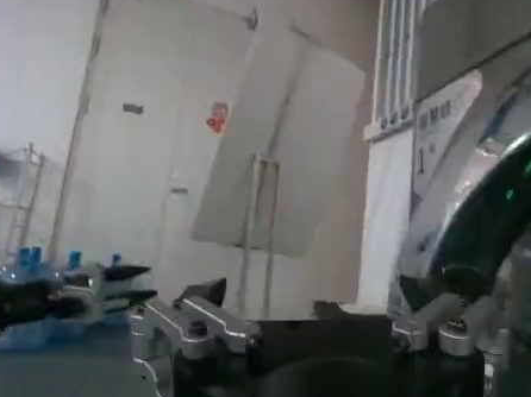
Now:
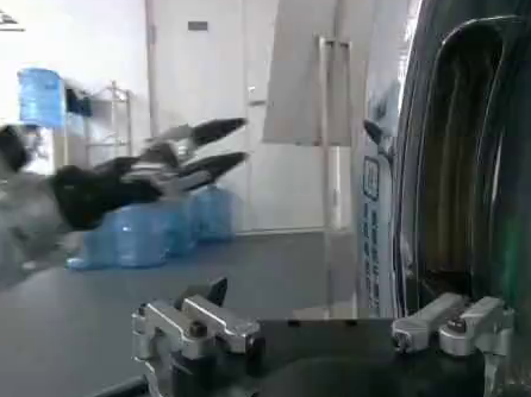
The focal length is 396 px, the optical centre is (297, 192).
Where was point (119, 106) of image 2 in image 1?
[30, 168]
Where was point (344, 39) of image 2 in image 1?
[276, 161]
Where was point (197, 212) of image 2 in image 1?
hidden
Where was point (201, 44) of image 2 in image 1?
[133, 125]
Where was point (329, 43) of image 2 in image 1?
[263, 162]
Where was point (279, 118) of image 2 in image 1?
[210, 218]
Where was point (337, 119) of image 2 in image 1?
[260, 226]
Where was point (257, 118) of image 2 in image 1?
[179, 206]
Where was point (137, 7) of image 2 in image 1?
[75, 79]
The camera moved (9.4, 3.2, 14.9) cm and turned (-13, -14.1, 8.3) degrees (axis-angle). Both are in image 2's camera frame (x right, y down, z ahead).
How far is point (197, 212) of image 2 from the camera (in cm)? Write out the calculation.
Match in image 1: hidden, so can't triangulate
Depth ≈ 272.7 cm
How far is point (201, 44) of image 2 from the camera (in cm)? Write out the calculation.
Match in image 1: (133, 125)
Lens distortion: small
Corrected for the turn = (133, 125) rotated by (13, 14.1, -8.3) degrees = (218, 54)
Shift in x = 218 - 201 = 17 px
Pixels from centre = 218 - 297 = -79 px
Depth = (focal length × move right - pixels from centre × move ahead) / shift = (396 × 9.4 - (-79) × 14.9) / 17 = (3722.4 - (-1177.1)) / 17 = 4899.5 / 17 = 288.2 cm
